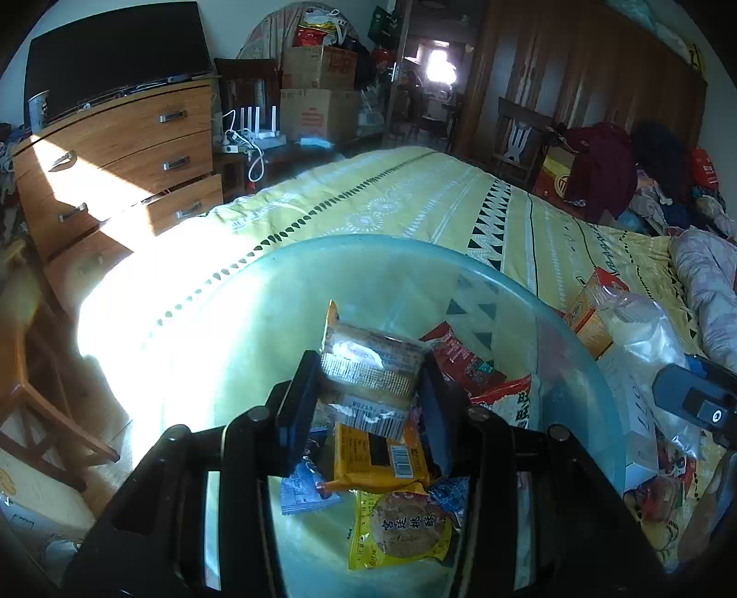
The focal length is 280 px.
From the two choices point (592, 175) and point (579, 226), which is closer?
point (579, 226)

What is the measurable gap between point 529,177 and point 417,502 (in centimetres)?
194.5

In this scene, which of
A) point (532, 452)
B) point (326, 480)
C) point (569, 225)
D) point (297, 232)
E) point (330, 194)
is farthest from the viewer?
point (569, 225)

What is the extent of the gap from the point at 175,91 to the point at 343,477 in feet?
3.599

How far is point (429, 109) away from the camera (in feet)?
6.324

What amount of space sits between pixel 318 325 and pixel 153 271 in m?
0.277

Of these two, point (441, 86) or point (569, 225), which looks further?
point (441, 86)

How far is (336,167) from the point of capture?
0.748 meters

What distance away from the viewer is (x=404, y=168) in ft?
2.811

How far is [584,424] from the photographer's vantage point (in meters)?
0.176

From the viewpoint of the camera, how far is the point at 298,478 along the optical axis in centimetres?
17.9

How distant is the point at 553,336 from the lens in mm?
241

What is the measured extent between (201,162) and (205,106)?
22.2cm

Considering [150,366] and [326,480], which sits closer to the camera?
[326,480]

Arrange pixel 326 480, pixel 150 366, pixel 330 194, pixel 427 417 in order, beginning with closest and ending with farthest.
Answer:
1. pixel 427 417
2. pixel 326 480
3. pixel 150 366
4. pixel 330 194

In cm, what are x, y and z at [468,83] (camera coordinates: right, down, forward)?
(75.0, -150.1, 151.2)

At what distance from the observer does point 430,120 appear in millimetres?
1950

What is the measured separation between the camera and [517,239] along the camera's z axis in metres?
0.643

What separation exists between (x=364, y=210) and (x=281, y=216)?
179 mm

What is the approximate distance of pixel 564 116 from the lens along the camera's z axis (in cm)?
127.4

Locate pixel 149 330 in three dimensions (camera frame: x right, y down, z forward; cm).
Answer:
(-26.4, 4.6, 27.4)

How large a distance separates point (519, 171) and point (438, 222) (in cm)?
150.4

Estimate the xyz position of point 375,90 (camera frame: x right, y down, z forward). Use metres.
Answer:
(0.090, -1.516, 1.723)
